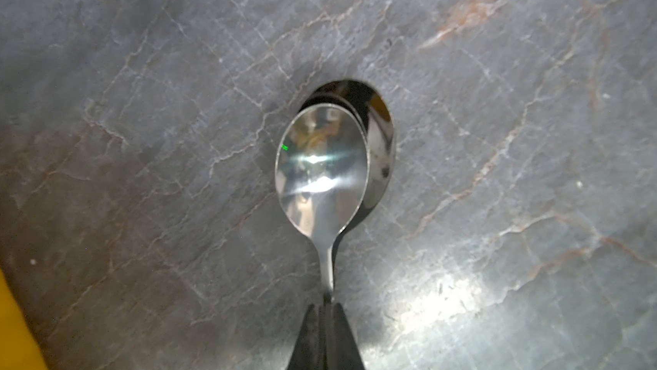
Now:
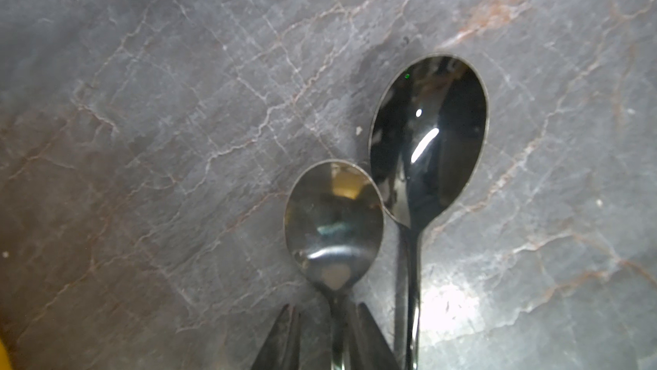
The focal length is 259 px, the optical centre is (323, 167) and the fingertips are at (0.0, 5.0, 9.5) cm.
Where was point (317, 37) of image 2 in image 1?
[306, 45]
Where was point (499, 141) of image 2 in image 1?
[481, 132]
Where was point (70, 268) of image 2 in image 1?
[91, 271]
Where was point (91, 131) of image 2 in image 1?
[103, 145]
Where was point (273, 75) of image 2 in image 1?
[267, 83]
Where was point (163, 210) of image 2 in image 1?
[172, 214]
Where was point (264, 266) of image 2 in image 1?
[267, 260]
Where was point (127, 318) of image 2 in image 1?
[146, 314]
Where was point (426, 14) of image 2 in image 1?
[407, 16]
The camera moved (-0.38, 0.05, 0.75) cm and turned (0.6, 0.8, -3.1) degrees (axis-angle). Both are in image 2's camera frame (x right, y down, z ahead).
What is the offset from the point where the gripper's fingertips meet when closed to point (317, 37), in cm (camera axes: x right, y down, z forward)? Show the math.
Same point in image 1: (306, 45)
Lens distortion: small
Corrected for the turn = (306, 45) rotated by (-0.6, -0.8, 3.1) degrees = (309, 47)
Parallax in y = 47 - 37 = 10 px
Pixels from centre = 47 - 167 = -120 px
Depth = (focal length · move down - pixels from centre · move ahead) / parallax = (259 · 0.05 - (-120) · 0.75) / 10 = (12.95 - (-90)) / 10 = 102.95 / 10 = 10.3 cm
Right of the camera ≈ -0.3 cm
Down from the camera ≈ -4.8 cm
From the fingertips = (right, down, depth) - fingertips = (-0.3, -4.8, 10.3) - (0.0, 5.0, 9.5) = (-0.3, -9.8, 0.8) cm
Would closing now pinch that exact spot? no
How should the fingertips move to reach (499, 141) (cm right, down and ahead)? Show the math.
Same point in image 1: (481, 132)
Lens distortion: small
Corrected for the turn = (481, 132) rotated by (-0.6, -0.8, 3.1) degrees = (477, 143)
Parallax in x = 477 - 499 = -22 px
Pixels from centre = 477 - 323 = 154 px
Depth = (focal length · move right - pixels from centre · move ahead) / parallax = (259 · (-0.38) - 154 · 0.75) / (-22) = (-98.42 - 115.5) / (-22) = -213.92 / (-22) = 9.7 cm
Right of the camera = (x - centre x) · depth / focal length = (499 - 323) · 9.7 / 259 = 6.6 cm
Down from the camera = (y - centre y) · depth / focal length = (141 - 167) · 9.7 / 259 = -1.0 cm
From the fingertips = (right, down, depth) - fingertips = (6.6, -1.0, 9.7) - (0.0, 5.0, 9.5) = (6.6, -6.0, 0.2) cm
Would closing now pinch that exact spot? no
